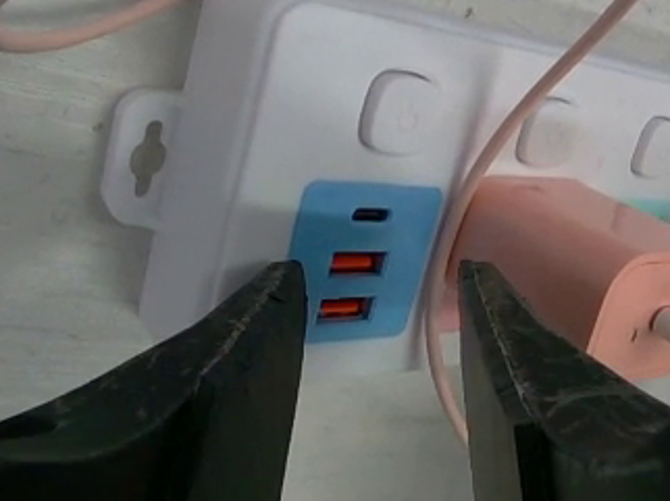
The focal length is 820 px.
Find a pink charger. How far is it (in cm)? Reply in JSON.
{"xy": [589, 283], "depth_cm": 14.5}
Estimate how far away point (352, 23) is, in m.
0.138
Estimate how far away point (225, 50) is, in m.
0.141
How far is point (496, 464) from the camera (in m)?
0.090
